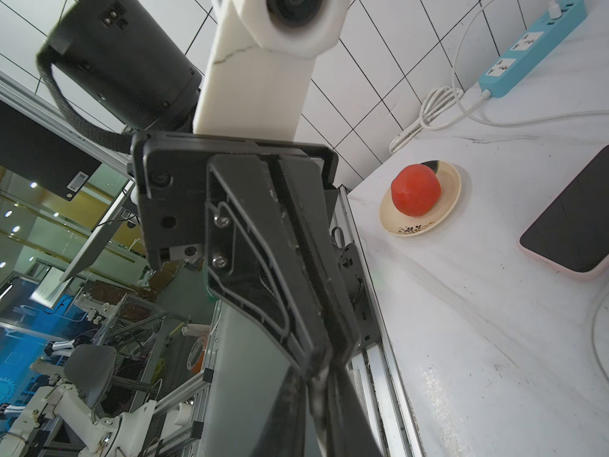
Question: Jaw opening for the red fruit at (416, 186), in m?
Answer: The red fruit at (416, 186): about 0.073m.

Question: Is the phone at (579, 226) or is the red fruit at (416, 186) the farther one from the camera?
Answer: The farther one is the red fruit.

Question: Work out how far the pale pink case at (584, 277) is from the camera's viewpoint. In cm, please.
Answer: Roughly 25.5cm from the viewpoint.

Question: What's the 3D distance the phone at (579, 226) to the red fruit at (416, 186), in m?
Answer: ~0.193m

